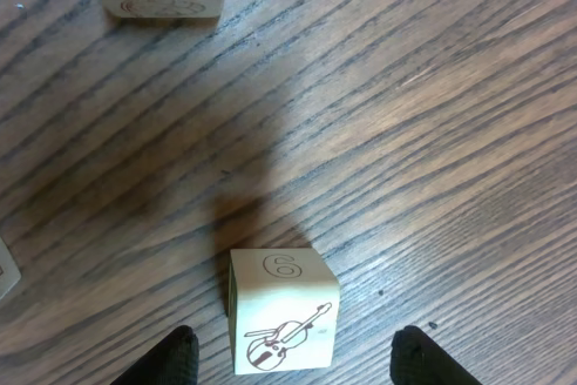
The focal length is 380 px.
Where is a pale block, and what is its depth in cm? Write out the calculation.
Pixel: (283, 281)
Edge pixels: (284, 249), (284, 370)
Span in pixels = 370 − 249 = 121 px
Physical span ≈ 3.8 cm
Depth = focal length × physical span / span in pixels = 380 × 3.8 / 121 = 11.9 cm
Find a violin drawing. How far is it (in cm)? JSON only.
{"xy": [280, 339], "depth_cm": 11.2}
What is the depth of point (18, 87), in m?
0.106
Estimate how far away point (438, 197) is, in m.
0.145
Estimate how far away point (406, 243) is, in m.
0.148
